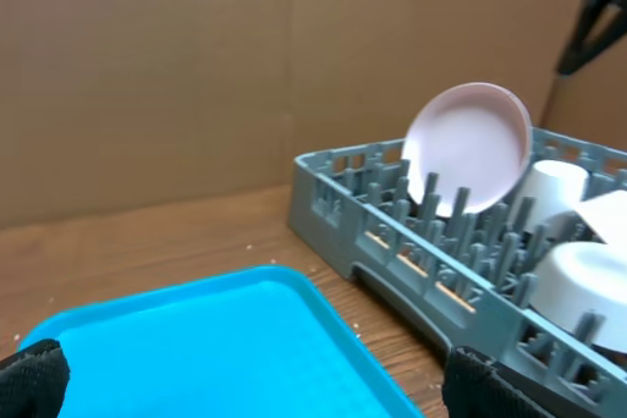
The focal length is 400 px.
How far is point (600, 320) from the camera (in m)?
0.300
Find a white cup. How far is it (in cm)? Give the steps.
Position in the image: (555, 181)
Edge pixels: (529, 231), (567, 163)
Apparent size = √((567 - 529)² + (231 - 163)²) = 78 px
Real size ≈ 9.9 cm
Depth = focal length · real size / apparent size = 400 · 9.9 / 78 = 50.8 cm
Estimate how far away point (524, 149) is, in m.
0.484
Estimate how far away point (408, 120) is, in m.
0.770
